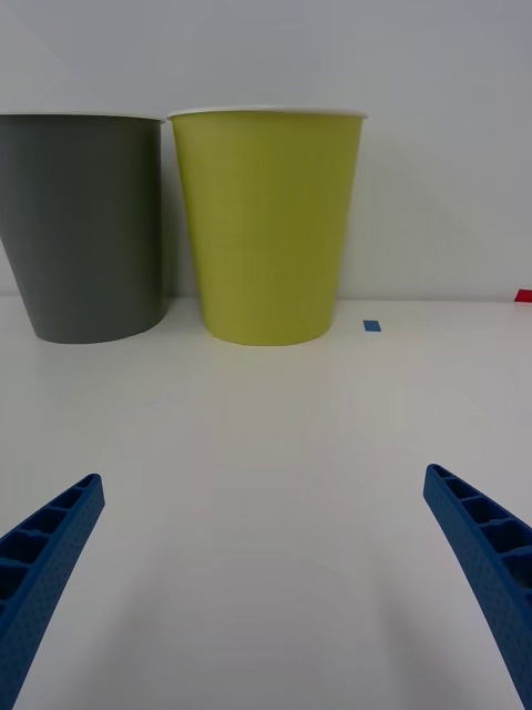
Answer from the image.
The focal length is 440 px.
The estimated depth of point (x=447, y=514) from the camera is 13.0 centimeters.
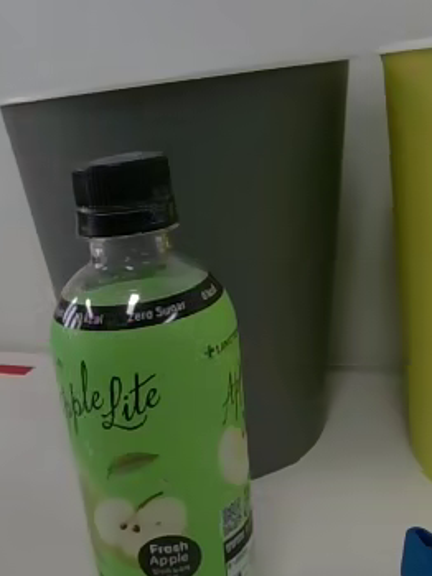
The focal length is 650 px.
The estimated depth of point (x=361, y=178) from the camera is 47.6 centimeters.
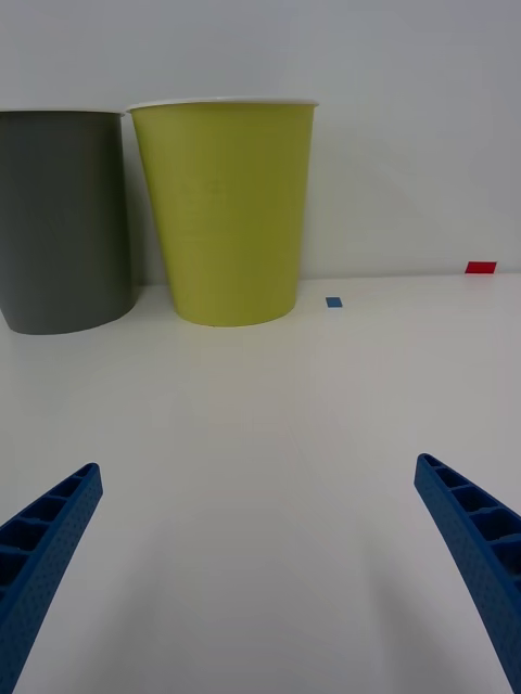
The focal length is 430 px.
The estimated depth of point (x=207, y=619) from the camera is 19.5 centimeters.
